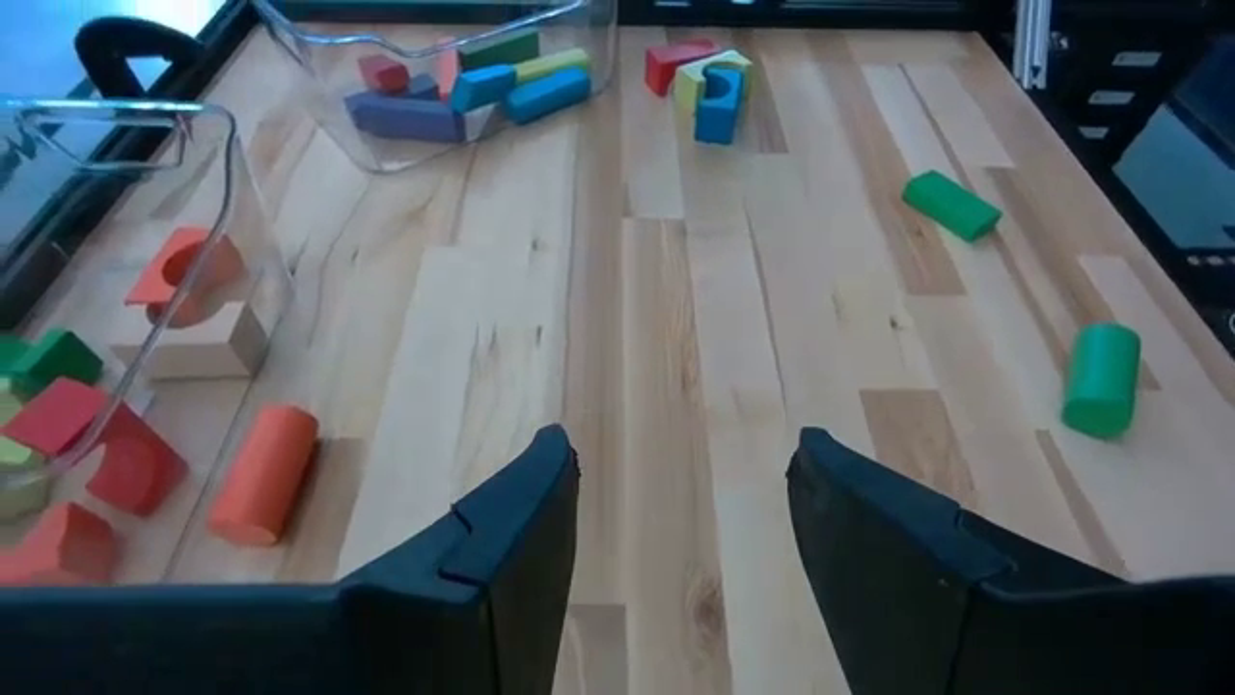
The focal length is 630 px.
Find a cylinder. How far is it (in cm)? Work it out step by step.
Pixel: (255, 502)
Opposite edges: (238, 543), (293, 406)
Size in the image = sqrt((293 - 238)**2 + (543 - 406)**2) = 148 px
Actual size ~ 6.5 cm
Depth = focal length * actual size / size in the image = 630 * 6.5 / 148 = 27.7 cm
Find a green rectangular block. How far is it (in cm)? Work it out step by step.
Pixel: (936, 195)
Opposite edges: (910, 179), (991, 231)
Size in the image = sqrt((991 - 910)**2 + (231 - 179)**2) = 96 px
Actual size ~ 6.5 cm
Depth = focal length * actual size / size in the image = 630 * 6.5 / 96 = 42.7 cm
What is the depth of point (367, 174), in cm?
46.3
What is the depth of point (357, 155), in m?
0.475
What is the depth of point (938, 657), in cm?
6.4
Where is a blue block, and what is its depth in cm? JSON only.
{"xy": [560, 89], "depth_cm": 50.8}
